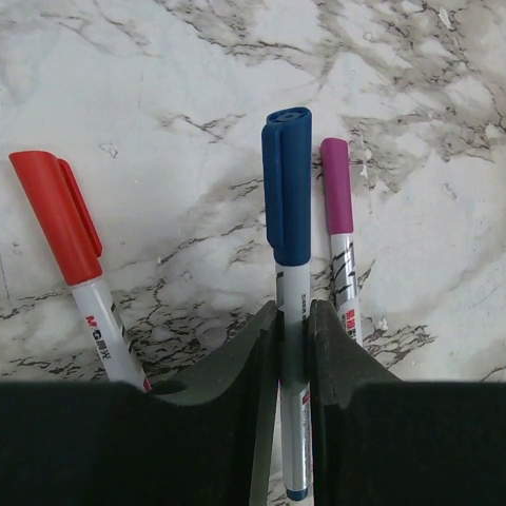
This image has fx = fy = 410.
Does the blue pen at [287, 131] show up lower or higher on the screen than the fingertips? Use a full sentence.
In the photo, the blue pen at [287, 131] appears higher than the fingertips.
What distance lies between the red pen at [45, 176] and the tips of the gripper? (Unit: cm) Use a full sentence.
Distance from the claw tips to the red pen at [45, 176] is estimated at 8.9 cm.
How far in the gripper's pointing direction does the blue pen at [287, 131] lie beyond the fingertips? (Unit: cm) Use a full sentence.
The forward offset of the blue pen at [287, 131] from the gripper's fingertips along the gripper's pointing direction is 0.7 cm.
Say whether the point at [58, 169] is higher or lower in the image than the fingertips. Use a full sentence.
The point at [58, 169] is higher in the image.
